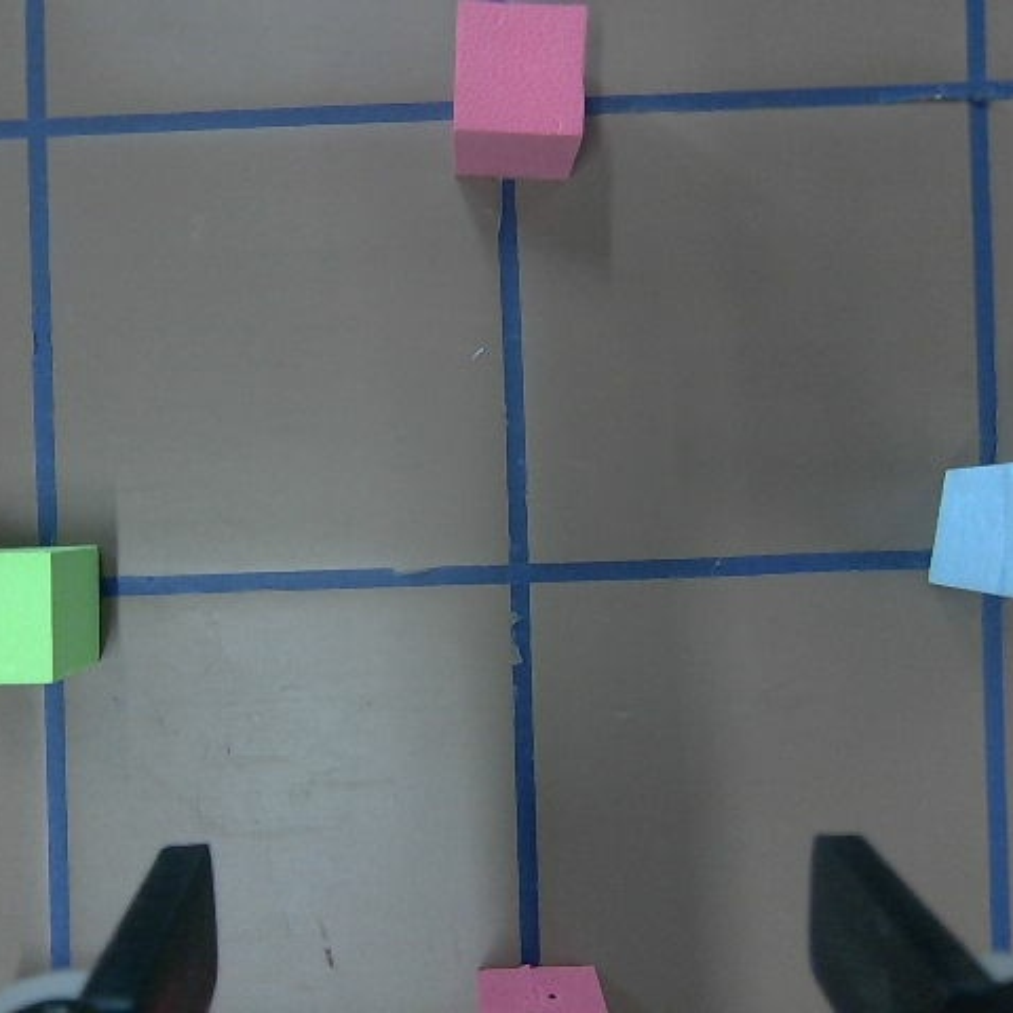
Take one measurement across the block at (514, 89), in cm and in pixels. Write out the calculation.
Actual size ≈ 5.8 cm
Edges: (454, 88), (583, 91)
Apparent size = sqrt((583 - 454)^2 + (91 - 88)^2) = 129 px
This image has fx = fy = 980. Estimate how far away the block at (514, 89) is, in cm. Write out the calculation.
Distance = focal length * actual size / apparent size = 980 * 5.8 / 129 = 44.1 cm
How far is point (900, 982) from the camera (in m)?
0.117
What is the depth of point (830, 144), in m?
0.500
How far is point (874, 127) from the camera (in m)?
0.500
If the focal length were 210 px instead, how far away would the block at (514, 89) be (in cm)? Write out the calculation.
Distance = focal length * actual size / apparent size = 210 * 5.8 / 129 = 9.4 cm
